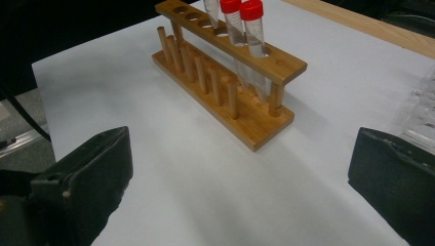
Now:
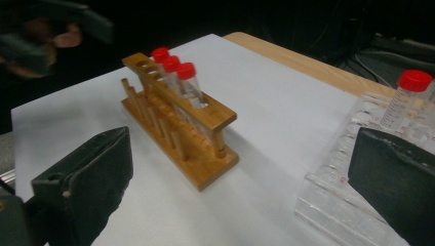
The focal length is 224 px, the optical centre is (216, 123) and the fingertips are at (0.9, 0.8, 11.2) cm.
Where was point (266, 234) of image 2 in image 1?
[333, 197]
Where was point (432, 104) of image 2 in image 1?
out of view
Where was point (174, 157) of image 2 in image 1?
[222, 114]
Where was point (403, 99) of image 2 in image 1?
out of view
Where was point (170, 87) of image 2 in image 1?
[222, 34]
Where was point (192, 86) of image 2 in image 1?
[255, 30]
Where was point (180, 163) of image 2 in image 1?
[229, 121]
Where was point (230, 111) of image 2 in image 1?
[299, 60]
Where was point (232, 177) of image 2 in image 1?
[287, 137]
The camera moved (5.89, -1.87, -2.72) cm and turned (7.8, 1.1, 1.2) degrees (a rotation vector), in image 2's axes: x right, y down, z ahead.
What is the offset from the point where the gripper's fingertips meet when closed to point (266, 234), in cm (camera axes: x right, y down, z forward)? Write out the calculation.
In image 1: (333, 197)
Lens distortion: small
Corrected for the turn = (333, 197) rotated by (-7.8, -1.1, -1.2) degrees = (336, 229)
Disparity in x = 336 - 266 = 70 px
Pixels from centre = 336 - 216 = 120 px
Depth = (focal length * move right - pixels from centre * move ahead) / disparity = (224 * 5.89 - 120 * (-2.72)) / 70 = (1319.36 - (-326.4)) / 70 = 1645.76 / 70 = 23.5 cm
Right of the camera = (x - centre x) * depth / focal length = (266 - 216) * 23.5 / 224 = 5.2 cm
Down from the camera = (y - centre y) * depth / focal length = (234 - 123) * 23.5 / 224 = 11.6 cm
From the fingertips = (right, down, depth) - fingertips = (5.2, 11.6, 23.5) - (0.9, 0.8, 11.2) = (4.3, 10.8, 12.3) cm
Between the fingers? no
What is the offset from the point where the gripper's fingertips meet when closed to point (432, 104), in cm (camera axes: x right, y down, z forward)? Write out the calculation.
In image 1: out of view, so can't triangulate
Estimated depth ~ 21.2 cm
Right of the camera ~ 20.6 cm
Down from the camera ~ -1.9 cm
From the fingertips = (right, down, depth) - fingertips = (20.6, -1.9, 21.2) - (0.9, 0.8, 11.2) = (19.7, -2.7, 10.0) cm
Between the fingers? no
